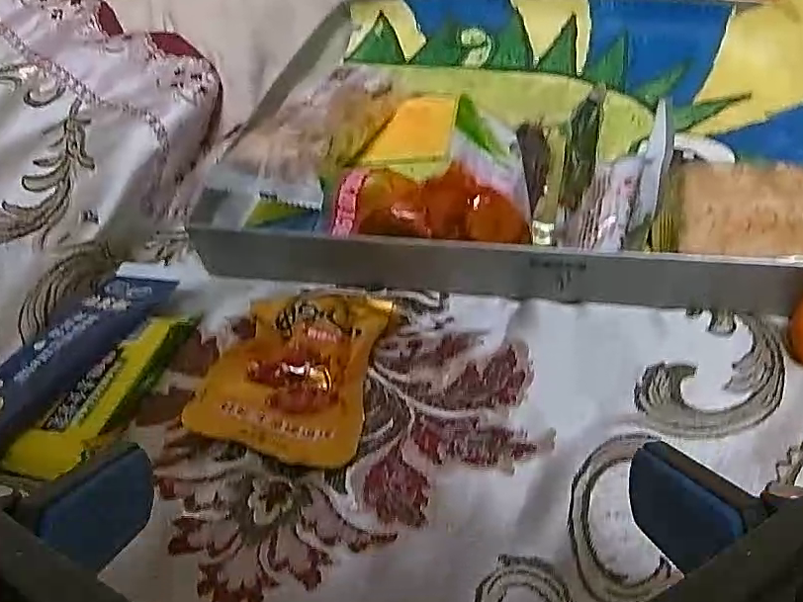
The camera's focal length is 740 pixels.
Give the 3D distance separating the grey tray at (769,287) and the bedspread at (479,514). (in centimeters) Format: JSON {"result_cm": 15.4}
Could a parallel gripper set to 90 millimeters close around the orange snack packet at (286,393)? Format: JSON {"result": true}
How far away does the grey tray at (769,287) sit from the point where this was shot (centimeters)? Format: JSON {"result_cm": 27.6}
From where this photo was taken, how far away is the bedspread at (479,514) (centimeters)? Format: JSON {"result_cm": 22.7}
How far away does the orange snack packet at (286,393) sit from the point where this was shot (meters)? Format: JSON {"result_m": 0.266}
